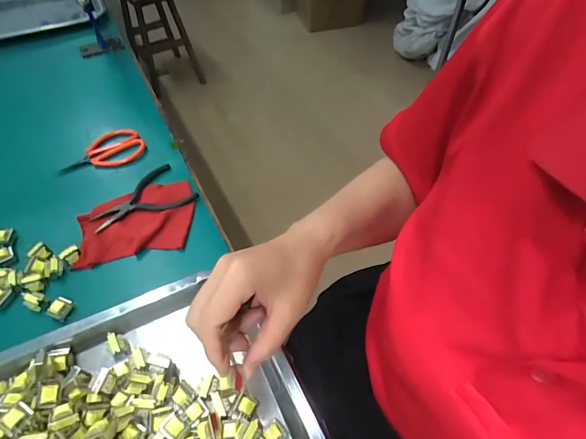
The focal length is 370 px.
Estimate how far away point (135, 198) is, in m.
0.465
